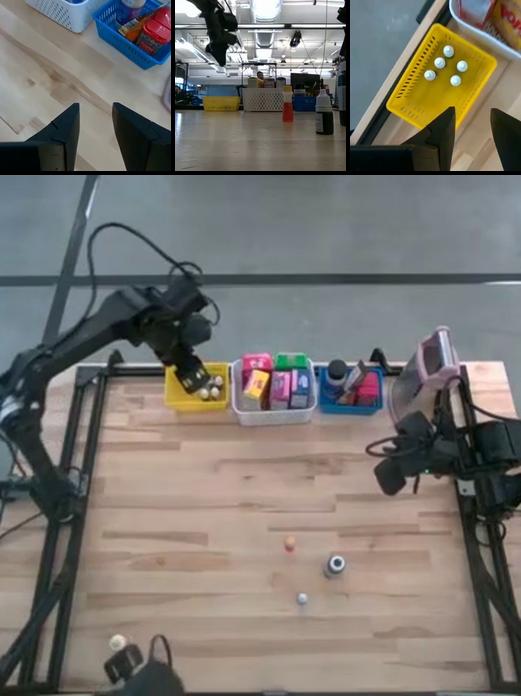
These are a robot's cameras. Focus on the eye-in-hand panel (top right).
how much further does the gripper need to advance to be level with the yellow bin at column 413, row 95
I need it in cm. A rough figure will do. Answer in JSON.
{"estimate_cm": 17}

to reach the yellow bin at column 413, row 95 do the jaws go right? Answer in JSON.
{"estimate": false}

